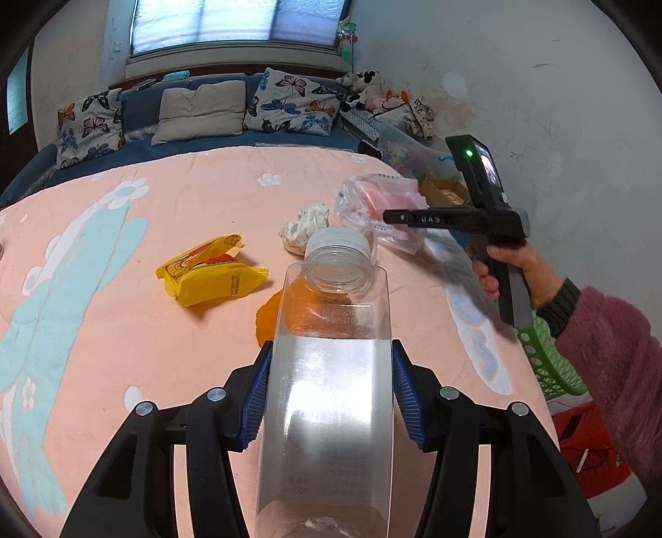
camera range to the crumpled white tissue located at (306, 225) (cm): 25
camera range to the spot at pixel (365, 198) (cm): 31
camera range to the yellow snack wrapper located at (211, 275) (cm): 20
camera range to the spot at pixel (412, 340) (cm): 24
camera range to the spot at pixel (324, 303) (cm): 12
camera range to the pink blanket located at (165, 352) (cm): 18
